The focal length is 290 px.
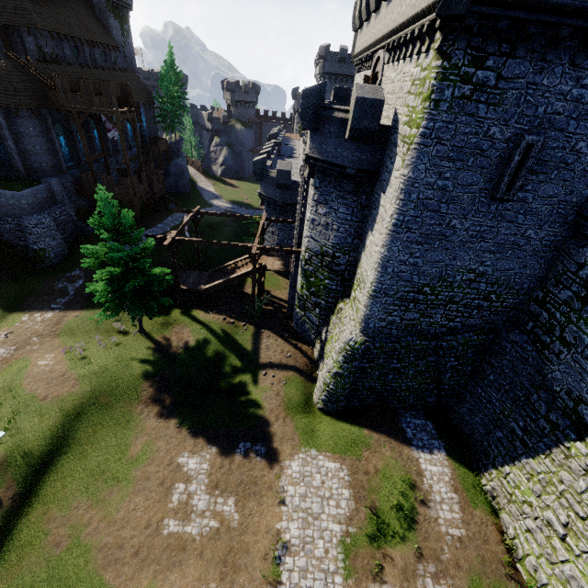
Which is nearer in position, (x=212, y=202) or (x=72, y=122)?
(x=72, y=122)

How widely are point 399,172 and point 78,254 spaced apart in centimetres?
2977

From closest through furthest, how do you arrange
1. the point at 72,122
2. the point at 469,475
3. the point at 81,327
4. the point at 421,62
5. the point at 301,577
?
the point at 421,62, the point at 301,577, the point at 469,475, the point at 81,327, the point at 72,122

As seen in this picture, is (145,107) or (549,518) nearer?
(549,518)

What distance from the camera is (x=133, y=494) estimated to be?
14.7 meters

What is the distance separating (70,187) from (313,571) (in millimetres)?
37764

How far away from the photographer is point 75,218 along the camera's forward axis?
30.5 m

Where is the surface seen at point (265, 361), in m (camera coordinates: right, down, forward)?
(-2.13, 4.98, 21.67)

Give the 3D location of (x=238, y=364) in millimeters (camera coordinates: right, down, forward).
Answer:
(-4083, 5162, 21594)

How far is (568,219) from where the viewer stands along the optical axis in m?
12.9

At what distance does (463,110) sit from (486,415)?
15278mm

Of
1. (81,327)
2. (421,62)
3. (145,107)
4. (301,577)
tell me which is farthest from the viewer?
(145,107)

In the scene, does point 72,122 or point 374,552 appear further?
point 72,122

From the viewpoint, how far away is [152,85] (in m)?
67.2

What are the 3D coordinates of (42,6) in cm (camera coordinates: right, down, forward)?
(-2599, -2969, 3041)

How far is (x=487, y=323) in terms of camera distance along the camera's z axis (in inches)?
642

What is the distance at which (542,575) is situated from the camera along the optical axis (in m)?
12.1

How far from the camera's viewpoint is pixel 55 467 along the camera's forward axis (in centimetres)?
1520

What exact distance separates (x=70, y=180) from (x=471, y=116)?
3621 centimetres

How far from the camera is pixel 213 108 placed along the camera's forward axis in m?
73.4

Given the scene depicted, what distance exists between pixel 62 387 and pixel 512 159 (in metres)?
26.3

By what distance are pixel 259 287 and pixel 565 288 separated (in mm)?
19268

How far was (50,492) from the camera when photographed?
47.2ft
